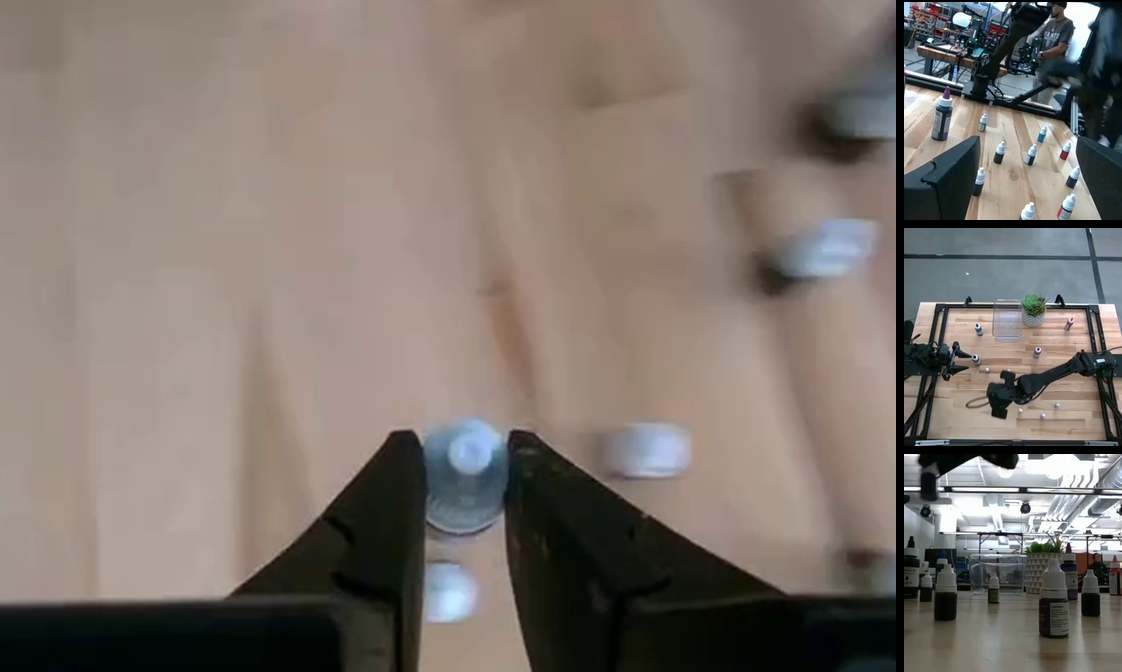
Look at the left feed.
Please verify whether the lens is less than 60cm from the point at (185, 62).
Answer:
yes
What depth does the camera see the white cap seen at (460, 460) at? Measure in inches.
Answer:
The camera is separated from the white cap seen at (460, 460) by 3.9in.
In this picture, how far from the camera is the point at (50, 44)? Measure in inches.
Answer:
In camera coordinates, the point at (50, 44) has a depth of 11.4in.
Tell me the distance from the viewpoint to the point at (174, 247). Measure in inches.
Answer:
The distance from the camera to the point at (174, 247) is 10.5in.
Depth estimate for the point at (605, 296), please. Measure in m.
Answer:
Seen from the camera, the point at (605, 296) lies at a depth of 0.268m.
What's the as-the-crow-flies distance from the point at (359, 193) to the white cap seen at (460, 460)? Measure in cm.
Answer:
The direct distance between the point at (359, 193) and the white cap seen at (460, 460) works out to 19.6cm.
